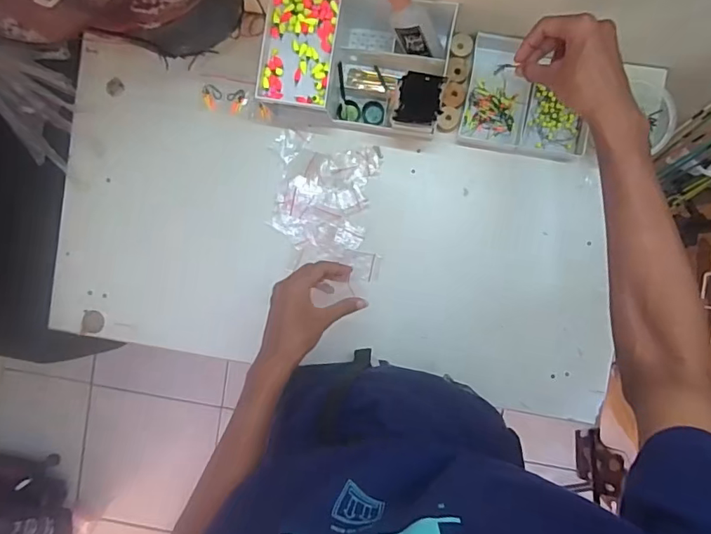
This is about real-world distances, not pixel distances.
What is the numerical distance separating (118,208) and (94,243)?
0.218 feet

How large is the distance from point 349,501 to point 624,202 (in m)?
0.340

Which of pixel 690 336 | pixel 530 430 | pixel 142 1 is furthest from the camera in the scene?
pixel 530 430

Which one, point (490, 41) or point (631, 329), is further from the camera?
point (490, 41)

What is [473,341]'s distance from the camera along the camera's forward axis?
0.712 meters

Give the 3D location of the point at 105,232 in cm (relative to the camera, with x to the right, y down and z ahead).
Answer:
(-37.4, -5.2, 76.2)

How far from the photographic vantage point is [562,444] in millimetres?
1029

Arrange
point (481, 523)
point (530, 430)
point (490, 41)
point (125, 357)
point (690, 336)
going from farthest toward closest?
point (125, 357)
point (530, 430)
point (490, 41)
point (690, 336)
point (481, 523)

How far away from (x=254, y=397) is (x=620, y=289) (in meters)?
0.369

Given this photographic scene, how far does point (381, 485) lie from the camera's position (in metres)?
0.402

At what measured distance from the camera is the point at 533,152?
687mm

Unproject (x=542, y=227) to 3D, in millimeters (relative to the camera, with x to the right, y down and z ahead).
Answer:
(264, -56, 702)

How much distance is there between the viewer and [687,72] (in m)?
0.636

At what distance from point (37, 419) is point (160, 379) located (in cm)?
34.6

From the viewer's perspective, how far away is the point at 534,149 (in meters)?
0.686

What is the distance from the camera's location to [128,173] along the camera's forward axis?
74.7cm

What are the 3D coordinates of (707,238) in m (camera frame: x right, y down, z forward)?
(0.772, -0.062, 1.082)

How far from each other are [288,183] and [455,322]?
0.309 m

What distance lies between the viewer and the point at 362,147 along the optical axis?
2.329 feet

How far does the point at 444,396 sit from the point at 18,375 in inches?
55.39

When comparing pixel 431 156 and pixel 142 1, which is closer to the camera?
pixel 142 1

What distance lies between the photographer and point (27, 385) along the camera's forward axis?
1.480 metres

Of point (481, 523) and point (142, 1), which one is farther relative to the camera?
point (142, 1)
